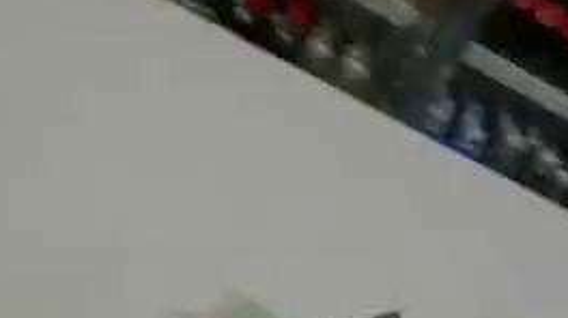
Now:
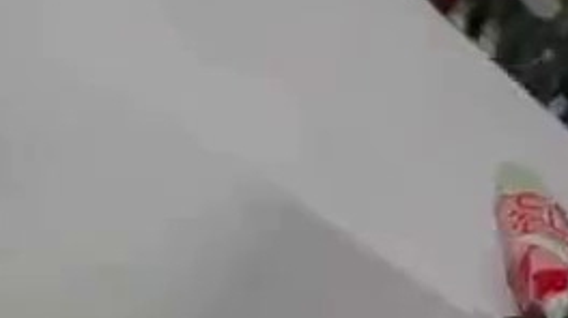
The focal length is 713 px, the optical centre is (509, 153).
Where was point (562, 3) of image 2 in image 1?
[418, 7]
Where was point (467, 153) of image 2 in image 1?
[273, 169]
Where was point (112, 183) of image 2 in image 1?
out of view
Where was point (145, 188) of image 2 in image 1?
out of view
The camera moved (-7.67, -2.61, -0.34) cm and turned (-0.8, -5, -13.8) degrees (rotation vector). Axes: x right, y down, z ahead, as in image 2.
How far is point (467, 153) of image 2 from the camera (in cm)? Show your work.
Match in image 1: (273, 169)
Lens distortion: small
Corrected for the turn = (273, 169) rotated by (0.8, 5, 13.8) degrees = (344, 111)
Parallax in x = 344 - 467 = -123 px
Pixels from centre = 344 - 509 = -165 px
Depth = (focal length × move right - pixels from centre × move ahead) / parallax = (713 × (-7.67) - (-165) × (-0.34)) / (-123) = (-5468.71 - 56.1) / (-123) = -5524.81 / (-123) = 44.9 cm
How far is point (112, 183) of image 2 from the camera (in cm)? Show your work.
Match in image 1: out of view, so can't triangulate
Depth ≈ 23.8 cm
